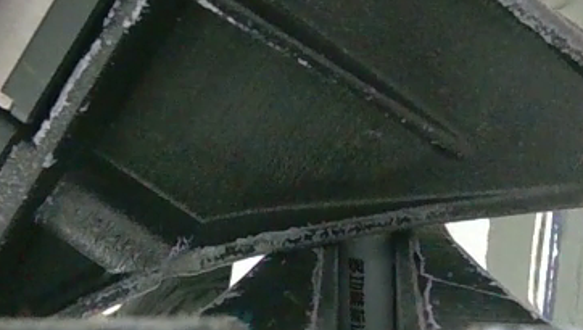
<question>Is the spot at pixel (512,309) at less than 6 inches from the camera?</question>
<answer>Yes</answer>
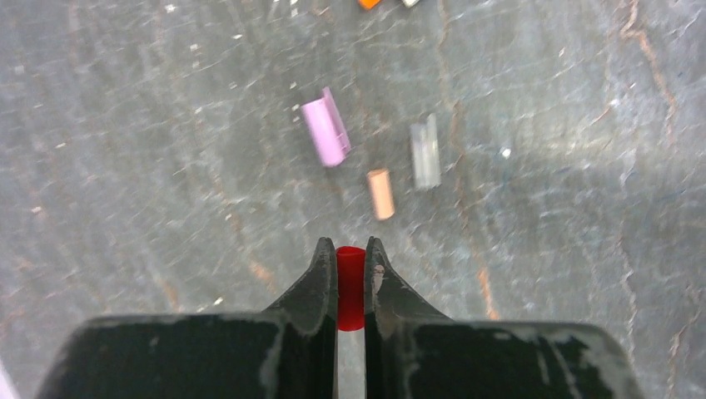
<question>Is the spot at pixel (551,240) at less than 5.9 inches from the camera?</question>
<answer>No</answer>
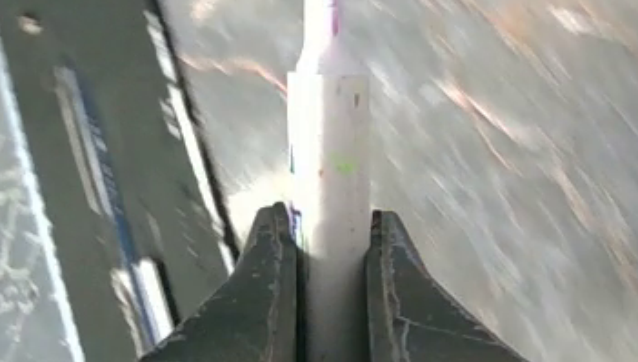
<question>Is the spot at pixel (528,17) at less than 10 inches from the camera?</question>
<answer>Yes</answer>
